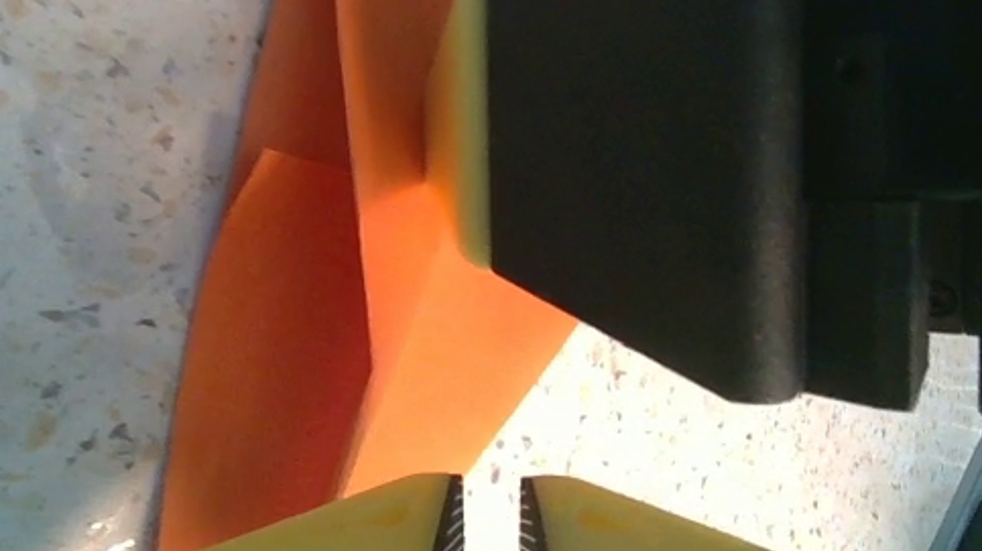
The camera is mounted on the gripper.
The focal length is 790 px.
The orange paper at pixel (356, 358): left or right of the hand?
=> left
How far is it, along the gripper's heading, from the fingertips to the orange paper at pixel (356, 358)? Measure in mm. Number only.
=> 34
